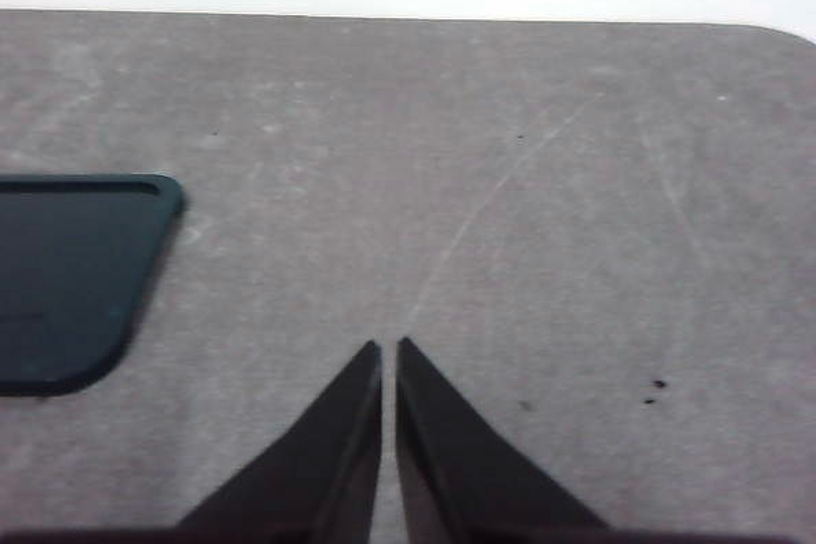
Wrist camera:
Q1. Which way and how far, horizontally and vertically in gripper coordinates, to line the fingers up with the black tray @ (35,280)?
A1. left by 17.1 centimetres, down by 7.0 centimetres

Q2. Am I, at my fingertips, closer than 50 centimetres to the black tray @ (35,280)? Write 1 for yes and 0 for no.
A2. 1

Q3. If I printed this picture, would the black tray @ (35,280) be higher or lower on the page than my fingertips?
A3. higher

